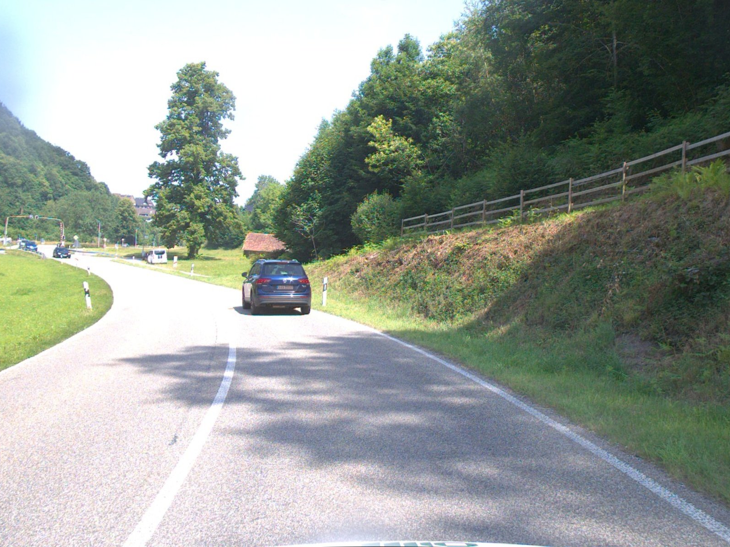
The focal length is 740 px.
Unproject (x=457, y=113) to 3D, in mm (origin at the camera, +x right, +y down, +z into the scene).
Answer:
(5080, -8388, 40275)

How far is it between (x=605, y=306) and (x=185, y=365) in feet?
23.9

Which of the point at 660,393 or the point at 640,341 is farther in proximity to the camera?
the point at 640,341

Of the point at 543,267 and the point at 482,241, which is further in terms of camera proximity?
the point at 482,241

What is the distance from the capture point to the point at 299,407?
8.06 m

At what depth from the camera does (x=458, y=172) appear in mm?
44695

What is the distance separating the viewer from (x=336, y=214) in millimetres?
53761

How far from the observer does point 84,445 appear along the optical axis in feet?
20.9

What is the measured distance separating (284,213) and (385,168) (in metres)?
12.3

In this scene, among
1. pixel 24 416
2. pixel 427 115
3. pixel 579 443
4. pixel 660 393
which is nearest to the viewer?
pixel 579 443

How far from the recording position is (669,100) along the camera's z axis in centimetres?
2808

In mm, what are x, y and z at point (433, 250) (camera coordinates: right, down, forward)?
(2482, -806, 26797)

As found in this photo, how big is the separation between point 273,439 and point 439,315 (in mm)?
15740

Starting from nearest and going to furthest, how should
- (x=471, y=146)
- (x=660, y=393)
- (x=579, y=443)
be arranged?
(x=579, y=443) → (x=660, y=393) → (x=471, y=146)

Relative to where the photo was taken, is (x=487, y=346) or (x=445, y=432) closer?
(x=445, y=432)

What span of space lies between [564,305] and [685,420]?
7.72 metres

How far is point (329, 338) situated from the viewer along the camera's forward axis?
50.8 feet

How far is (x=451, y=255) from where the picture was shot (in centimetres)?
2479

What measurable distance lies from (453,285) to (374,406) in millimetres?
15228

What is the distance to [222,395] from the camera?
8832 mm

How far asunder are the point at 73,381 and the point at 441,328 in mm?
10047

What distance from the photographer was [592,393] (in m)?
8.10

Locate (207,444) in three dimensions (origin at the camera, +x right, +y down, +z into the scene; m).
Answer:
(-1.36, 1.41, 6.43)
